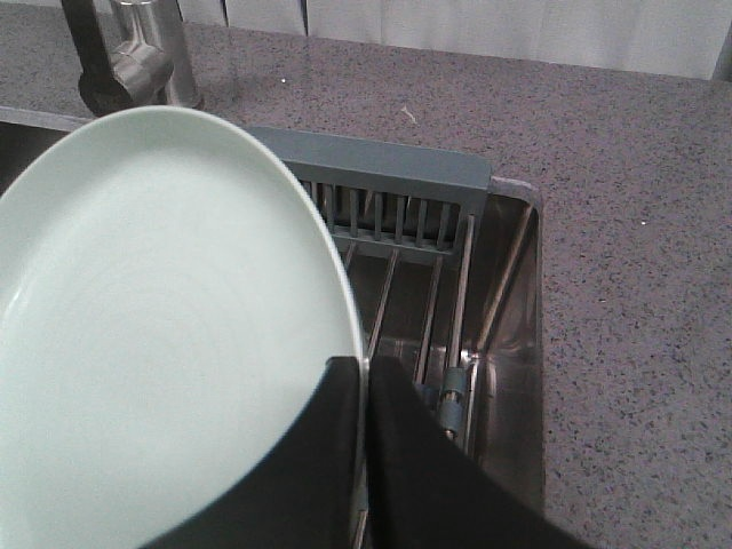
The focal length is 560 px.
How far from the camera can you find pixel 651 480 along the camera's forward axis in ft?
0.831

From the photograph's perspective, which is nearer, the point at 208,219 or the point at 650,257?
the point at 208,219

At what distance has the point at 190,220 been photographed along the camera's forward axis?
183 mm

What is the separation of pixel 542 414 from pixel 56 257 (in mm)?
223

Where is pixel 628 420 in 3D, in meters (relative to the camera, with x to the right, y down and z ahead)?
(0.125, 0.081, 0.274)

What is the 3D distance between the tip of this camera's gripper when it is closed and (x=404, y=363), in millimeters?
274

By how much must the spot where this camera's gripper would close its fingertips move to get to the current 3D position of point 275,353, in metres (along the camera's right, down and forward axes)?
(-0.026, -0.002, 0.037)

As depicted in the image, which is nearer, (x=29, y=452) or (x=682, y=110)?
(x=29, y=452)

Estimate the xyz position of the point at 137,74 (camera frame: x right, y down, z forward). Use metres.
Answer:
(-0.156, -0.121, 0.391)

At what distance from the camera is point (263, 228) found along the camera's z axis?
0.551 feet

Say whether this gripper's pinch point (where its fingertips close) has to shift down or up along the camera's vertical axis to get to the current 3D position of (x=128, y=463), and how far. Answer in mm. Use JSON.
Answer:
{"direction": "down", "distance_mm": 33}

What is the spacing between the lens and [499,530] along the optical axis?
0.204 ft

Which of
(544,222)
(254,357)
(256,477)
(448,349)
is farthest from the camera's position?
(544,222)

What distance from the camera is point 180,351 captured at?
0.172 m

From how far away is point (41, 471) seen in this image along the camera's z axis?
7.07 inches

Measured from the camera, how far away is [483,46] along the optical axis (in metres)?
0.521

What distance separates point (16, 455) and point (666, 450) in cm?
26.4

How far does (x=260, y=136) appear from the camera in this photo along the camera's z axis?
434mm

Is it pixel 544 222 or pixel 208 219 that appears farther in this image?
pixel 544 222

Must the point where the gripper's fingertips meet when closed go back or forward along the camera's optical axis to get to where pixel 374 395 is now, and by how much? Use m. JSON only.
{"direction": "back", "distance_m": 0.020}

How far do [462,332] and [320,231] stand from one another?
0.217 m

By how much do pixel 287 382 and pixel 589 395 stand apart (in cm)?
18.9

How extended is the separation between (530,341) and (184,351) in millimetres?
204

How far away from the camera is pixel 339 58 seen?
1.709 feet

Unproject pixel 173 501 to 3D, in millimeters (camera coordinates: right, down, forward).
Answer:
(-54, 70, 159)

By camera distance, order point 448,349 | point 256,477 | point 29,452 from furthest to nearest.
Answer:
1. point 448,349
2. point 29,452
3. point 256,477
